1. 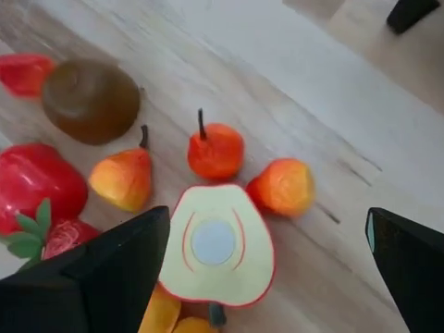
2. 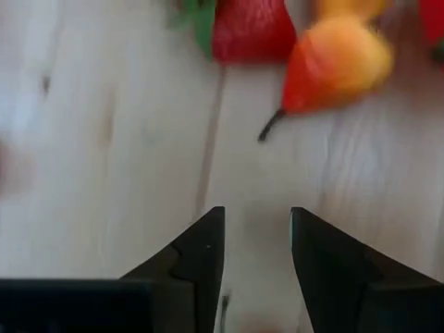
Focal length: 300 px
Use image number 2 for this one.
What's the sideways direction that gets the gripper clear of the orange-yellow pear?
Left
